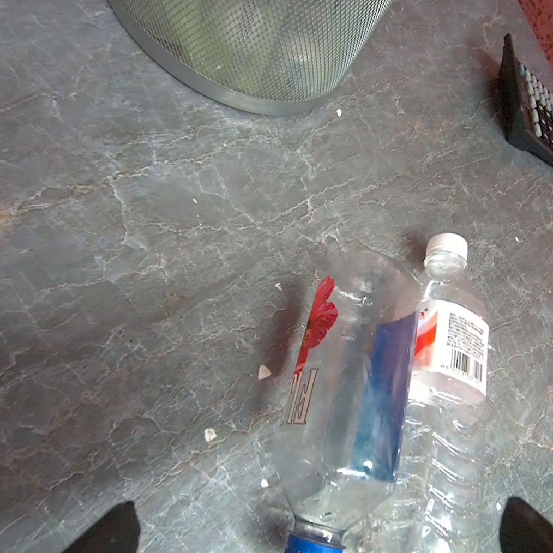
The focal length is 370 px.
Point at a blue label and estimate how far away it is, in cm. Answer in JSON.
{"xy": [383, 410], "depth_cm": 20.8}
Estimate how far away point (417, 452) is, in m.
0.208
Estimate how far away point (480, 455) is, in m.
0.226
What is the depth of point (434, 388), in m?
0.227
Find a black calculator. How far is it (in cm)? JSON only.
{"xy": [535, 130], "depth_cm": 44.6}
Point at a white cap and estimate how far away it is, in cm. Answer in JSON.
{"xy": [448, 241], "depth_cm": 29.5}
